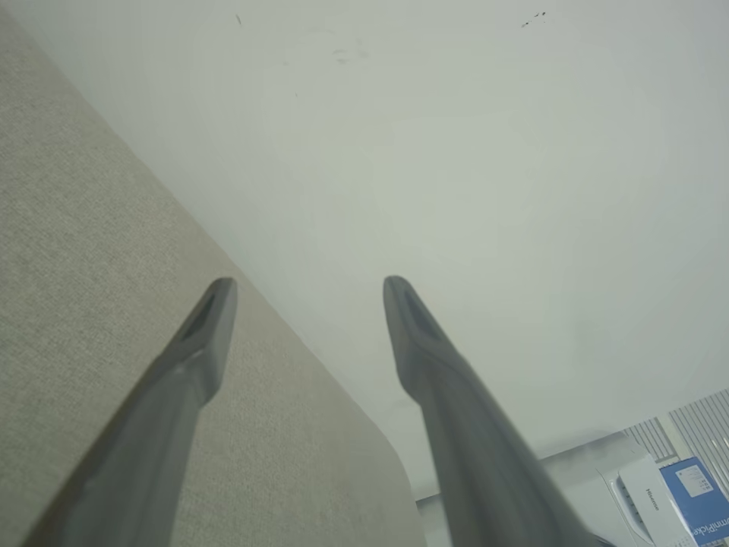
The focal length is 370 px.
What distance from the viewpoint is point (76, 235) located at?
23.1 centimetres

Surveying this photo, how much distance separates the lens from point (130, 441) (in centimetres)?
5.9

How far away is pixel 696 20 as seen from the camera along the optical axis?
557 mm

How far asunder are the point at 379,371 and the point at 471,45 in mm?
651

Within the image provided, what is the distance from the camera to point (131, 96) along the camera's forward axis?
46.2cm

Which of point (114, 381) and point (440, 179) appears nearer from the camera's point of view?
point (114, 381)

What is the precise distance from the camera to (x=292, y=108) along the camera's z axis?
520 millimetres

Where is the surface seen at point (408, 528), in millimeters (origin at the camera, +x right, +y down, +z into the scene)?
(69, 403, 598)

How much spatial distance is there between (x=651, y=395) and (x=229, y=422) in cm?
126.7

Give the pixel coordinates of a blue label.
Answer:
(698, 494)

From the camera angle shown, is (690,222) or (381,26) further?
(690,222)

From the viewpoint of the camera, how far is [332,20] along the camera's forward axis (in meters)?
0.472

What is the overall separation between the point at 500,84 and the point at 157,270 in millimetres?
541

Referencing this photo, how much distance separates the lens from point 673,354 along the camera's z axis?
1.039 metres

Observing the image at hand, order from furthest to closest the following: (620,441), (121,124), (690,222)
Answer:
(620,441) → (690,222) → (121,124)

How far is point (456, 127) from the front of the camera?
1.924ft

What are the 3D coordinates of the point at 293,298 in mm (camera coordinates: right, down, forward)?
(-138, 49, 705)

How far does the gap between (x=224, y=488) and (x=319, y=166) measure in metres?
0.455
